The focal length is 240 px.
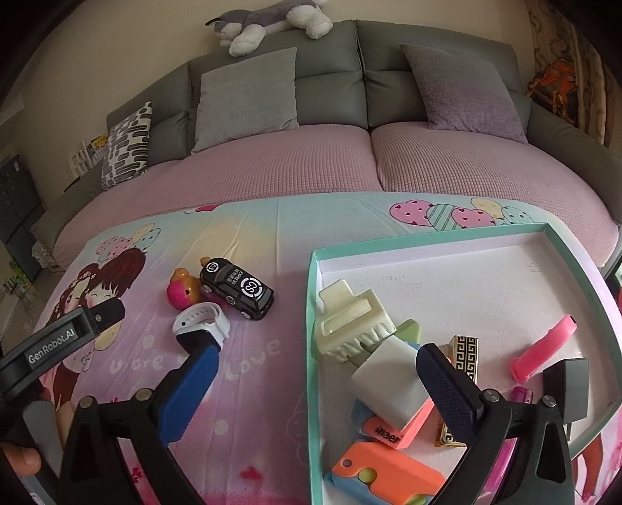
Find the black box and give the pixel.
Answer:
[572,385]

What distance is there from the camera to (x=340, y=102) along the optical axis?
69.9 centimetres

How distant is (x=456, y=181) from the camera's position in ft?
1.169

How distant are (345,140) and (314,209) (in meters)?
0.369

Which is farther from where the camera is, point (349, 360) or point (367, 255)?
point (367, 255)

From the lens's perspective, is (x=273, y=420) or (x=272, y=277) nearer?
(x=273, y=420)

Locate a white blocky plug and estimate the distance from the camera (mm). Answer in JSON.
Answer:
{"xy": [393, 389], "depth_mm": 110}

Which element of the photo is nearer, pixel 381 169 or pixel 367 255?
pixel 367 255

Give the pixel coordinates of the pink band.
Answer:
[544, 350]

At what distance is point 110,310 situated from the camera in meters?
0.126

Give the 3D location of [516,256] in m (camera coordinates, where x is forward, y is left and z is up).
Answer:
(0.195, -0.222, 0.020)

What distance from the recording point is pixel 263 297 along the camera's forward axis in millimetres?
203

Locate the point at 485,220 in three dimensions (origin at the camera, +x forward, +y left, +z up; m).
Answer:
(0.247, -0.220, 0.070)

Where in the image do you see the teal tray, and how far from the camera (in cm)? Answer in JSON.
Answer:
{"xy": [311, 311], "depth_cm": 18.0}

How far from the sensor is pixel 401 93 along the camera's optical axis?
62.0 centimetres

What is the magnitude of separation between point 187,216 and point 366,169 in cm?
35.6

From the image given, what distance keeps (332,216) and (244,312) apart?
162mm

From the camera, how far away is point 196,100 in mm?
815

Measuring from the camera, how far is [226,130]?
66.5 centimetres

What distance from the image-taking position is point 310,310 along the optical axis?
0.588 feet

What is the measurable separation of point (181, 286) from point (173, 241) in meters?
0.160
